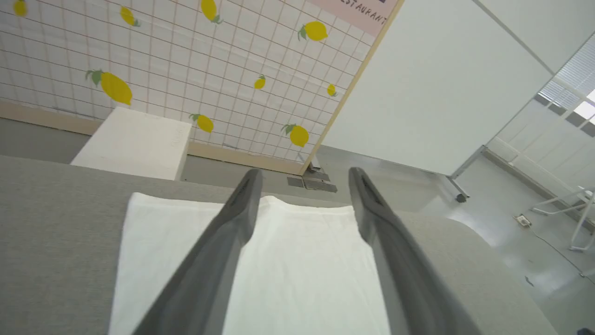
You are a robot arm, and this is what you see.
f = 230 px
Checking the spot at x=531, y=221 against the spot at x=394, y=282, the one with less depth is the spot at x=394, y=282.
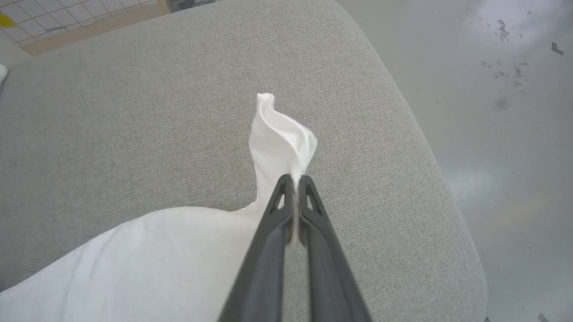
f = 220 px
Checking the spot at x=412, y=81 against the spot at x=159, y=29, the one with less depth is the spot at x=159, y=29.
